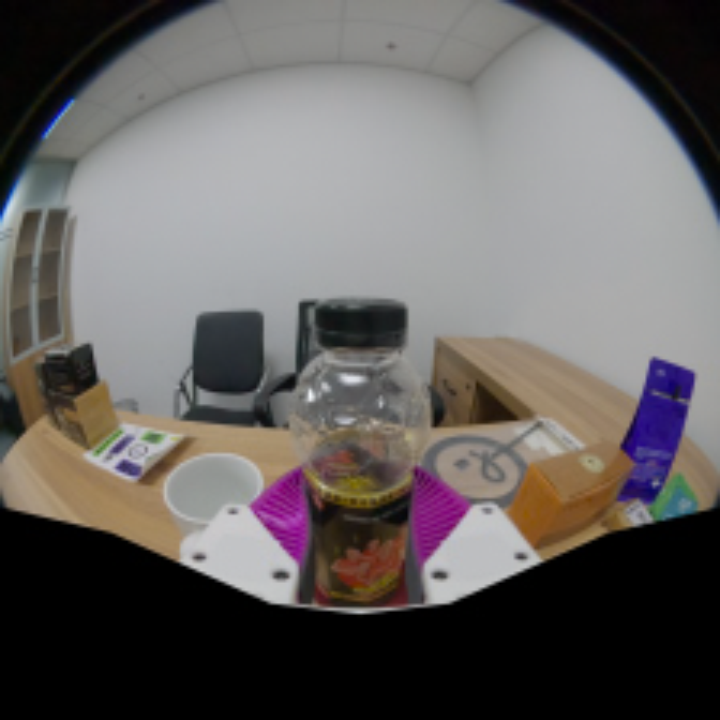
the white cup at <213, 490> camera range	0.2 m
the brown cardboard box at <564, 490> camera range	0.2 m
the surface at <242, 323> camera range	1.2 m
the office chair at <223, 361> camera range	1.2 m
